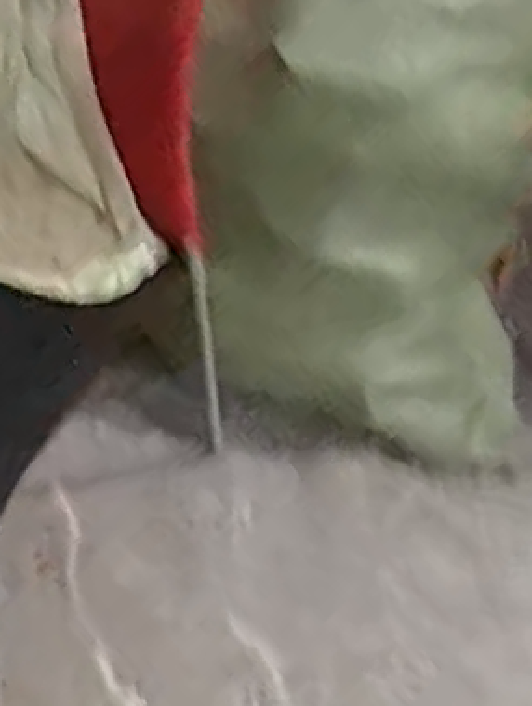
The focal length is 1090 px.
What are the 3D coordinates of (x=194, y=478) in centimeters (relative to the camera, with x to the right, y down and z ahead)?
(-10.2, 17.9, 155.9)

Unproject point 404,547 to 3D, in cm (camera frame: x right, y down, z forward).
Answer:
(19.3, 27.1, 151.5)

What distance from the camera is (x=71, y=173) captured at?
1136mm

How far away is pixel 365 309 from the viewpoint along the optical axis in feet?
4.53

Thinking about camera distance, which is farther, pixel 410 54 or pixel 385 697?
pixel 385 697

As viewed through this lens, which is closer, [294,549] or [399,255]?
[399,255]

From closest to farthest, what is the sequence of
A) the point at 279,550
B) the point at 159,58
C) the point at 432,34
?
the point at 159,58 < the point at 432,34 < the point at 279,550

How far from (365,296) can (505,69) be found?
315mm

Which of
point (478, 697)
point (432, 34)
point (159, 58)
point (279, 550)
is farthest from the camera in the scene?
point (279, 550)

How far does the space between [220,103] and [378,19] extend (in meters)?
0.20

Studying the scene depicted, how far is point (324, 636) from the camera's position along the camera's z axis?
1.42 m

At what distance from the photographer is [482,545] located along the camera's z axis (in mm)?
1559

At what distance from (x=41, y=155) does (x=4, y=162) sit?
0.156ft

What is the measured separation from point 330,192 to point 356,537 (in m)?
0.51

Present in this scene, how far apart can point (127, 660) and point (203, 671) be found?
0.318 ft

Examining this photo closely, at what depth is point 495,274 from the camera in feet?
5.60

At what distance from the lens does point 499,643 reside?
4.573 ft

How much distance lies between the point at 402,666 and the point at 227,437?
40.0cm

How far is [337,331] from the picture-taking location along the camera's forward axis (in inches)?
55.65

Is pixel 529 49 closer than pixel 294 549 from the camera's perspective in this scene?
Yes

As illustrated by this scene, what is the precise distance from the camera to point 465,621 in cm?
142.5

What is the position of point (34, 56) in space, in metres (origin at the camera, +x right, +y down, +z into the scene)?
(-0.230, -0.295, 1.097)

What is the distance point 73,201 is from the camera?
115.0 centimetres
